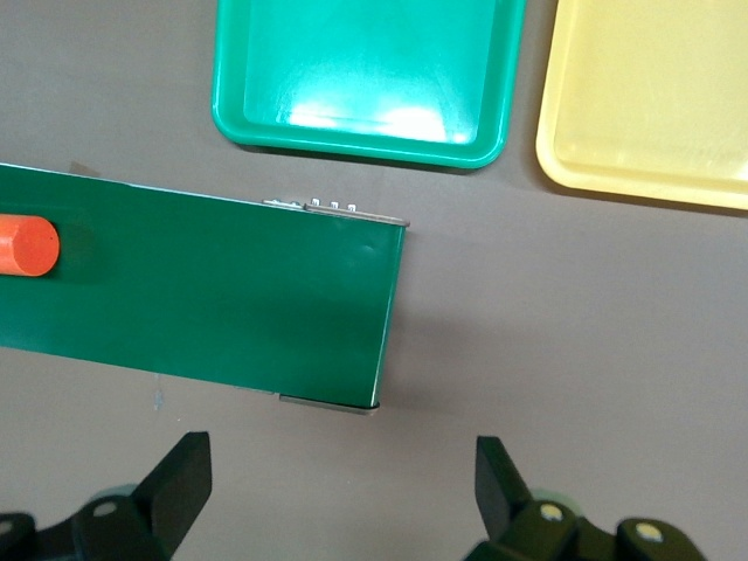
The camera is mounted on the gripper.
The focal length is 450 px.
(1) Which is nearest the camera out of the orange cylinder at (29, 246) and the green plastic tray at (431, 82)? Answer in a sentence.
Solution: Comparing the orange cylinder at (29, 246) with the green plastic tray at (431, 82), the nearer to the camera is the orange cylinder.
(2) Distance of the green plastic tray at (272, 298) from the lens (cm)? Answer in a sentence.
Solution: From the lens, the green plastic tray at (272, 298) is about 35.5 cm away.
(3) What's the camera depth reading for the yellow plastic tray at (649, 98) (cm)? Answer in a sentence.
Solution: The distance from the camera to the yellow plastic tray at (649, 98) comes out to 38.7 cm.
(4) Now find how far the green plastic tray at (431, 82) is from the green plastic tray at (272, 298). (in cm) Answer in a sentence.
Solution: The green plastic tray at (431, 82) lies at a distance from the green plastic tray at (272, 298) of about 23.2 cm.
